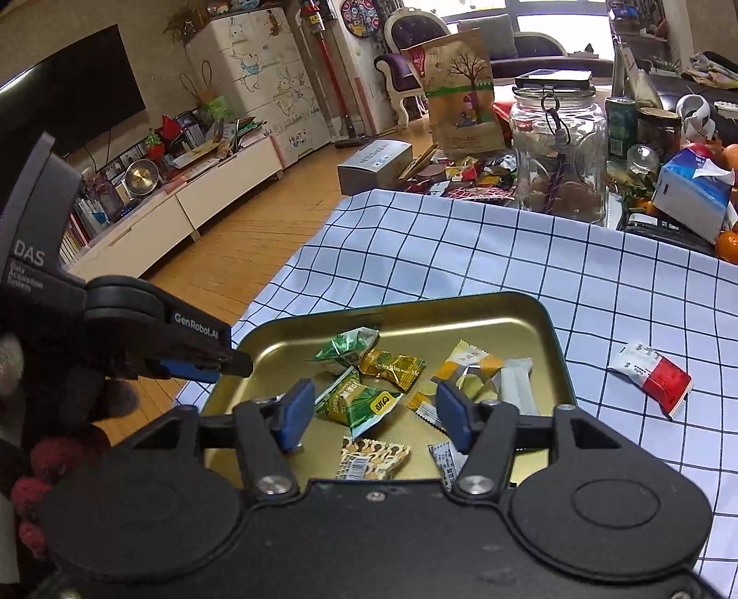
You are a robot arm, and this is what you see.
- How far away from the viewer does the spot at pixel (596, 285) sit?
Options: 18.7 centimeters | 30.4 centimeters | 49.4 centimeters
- 30.4 centimeters
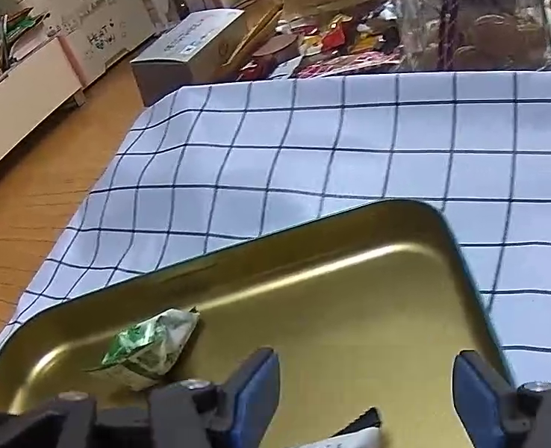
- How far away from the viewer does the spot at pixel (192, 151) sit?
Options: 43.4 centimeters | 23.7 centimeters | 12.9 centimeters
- 43.4 centimeters
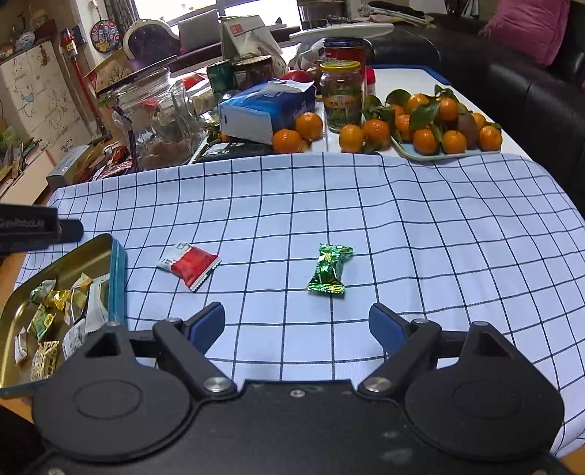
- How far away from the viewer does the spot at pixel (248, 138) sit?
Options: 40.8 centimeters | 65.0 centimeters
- 40.8 centimeters
